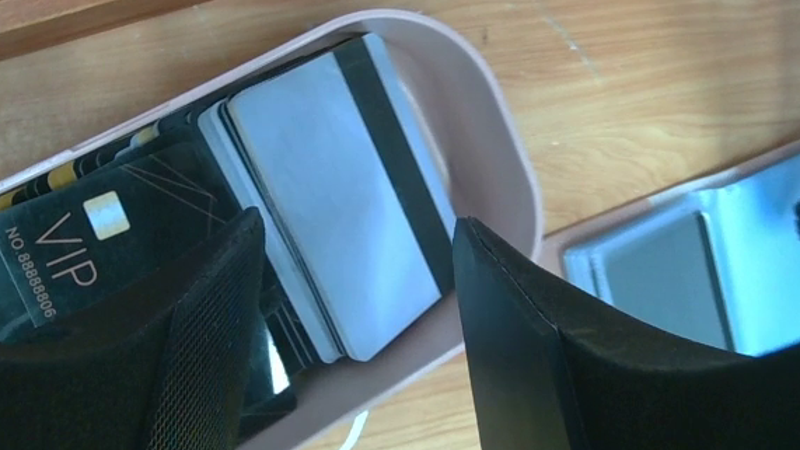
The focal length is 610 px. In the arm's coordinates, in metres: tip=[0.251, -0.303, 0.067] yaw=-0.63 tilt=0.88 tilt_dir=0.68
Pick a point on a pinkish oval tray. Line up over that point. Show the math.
Pinkish oval tray: at (488, 112)
Going straight down, the gripper lands at: (331, 214)
Gap right in the picture ≈ 0.045 m
Gap up in the picture ≈ 0.030 m
Picture right, in the arm's axes = (cos(yaw), sin(yaw)) = (cos(-0.63), sin(-0.63)) = (0.808, -0.589)
Picture up, in the arm's axes = (-sin(yaw), cos(yaw)) = (0.589, 0.808)
Move = gap right × picture right + gap up × picture up = 0.045 × (0.808, -0.589) + 0.030 × (0.589, 0.808) = (0.054, -0.002) m
New position = tip + move = (0.251, -0.303) + (0.054, -0.002) = (0.305, -0.305) m
Length of the move = √(0.054² + (-0.002)²) = 0.054 m
Lined up to begin with (within 0.02 m)? 0.054 ≥ 0.02, so no
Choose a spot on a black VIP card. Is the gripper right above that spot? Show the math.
Black VIP card: at (87, 234)
Going straight down, the gripper lands at: (331, 214)
Gap right in the picture ≈ -0.065 m
Gap up in the picture ≈ -0.004 m
Picture right, in the arm's axes = (cos(yaw), sin(yaw)) = (cos(-0.63), sin(-0.63)) = (0.808, -0.589)
Picture up, in the arm's axes = (-sin(yaw), cos(yaw)) = (0.589, 0.808)
Move = gap right × picture right + gap up × picture up = -0.065 × (0.808, -0.589) + (-0.004) × (0.589, 0.808) = (-0.055, 0.035) m
New position = tip + move = (0.251, -0.303) + (-0.055, 0.035) = (0.196, -0.268) m
Length of the move = √((-0.055)² + 0.035²) = 0.065 m
Lined up (within 0.02 m)? 0.065 ≥ 0.02, so no
